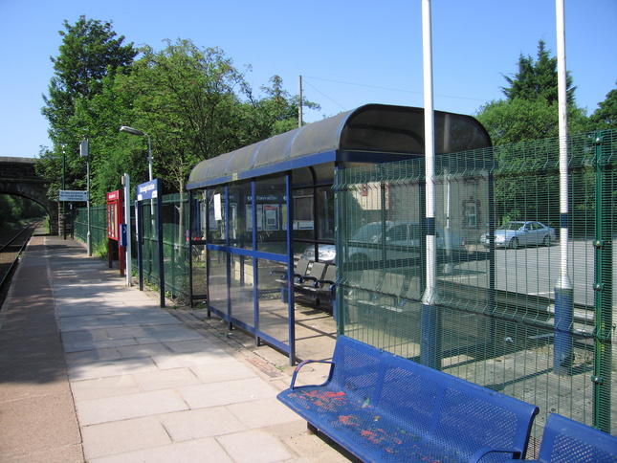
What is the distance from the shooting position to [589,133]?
9.55ft

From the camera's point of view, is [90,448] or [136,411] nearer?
[90,448]

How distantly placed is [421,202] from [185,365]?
11.5 feet

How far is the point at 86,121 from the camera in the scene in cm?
2723

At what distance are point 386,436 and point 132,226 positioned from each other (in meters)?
14.0

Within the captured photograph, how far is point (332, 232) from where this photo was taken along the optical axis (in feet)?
29.5

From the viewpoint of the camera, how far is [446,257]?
4078mm

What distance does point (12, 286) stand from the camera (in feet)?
43.8

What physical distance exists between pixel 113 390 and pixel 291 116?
31.6 meters

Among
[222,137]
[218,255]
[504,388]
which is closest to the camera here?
[504,388]

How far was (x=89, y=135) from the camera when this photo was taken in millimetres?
27578

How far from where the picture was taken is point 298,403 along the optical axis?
3.81 metres

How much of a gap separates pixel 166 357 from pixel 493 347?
13.9 ft

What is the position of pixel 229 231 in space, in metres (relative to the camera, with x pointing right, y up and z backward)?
(-1.18, 0.01, -7.39)

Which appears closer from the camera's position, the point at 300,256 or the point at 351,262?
the point at 351,262

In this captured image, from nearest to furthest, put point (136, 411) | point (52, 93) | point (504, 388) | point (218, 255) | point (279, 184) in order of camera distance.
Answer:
point (504, 388), point (136, 411), point (279, 184), point (218, 255), point (52, 93)

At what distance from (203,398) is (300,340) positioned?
2318mm

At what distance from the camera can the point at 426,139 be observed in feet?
16.1

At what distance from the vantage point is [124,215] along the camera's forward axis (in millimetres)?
13477

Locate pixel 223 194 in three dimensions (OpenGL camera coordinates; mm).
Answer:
(-1308, 566, -7676)

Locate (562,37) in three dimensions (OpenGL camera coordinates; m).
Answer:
(3.25, 2.48, -6.38)

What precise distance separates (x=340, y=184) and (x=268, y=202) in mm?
1619

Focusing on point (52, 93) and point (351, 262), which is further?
point (52, 93)
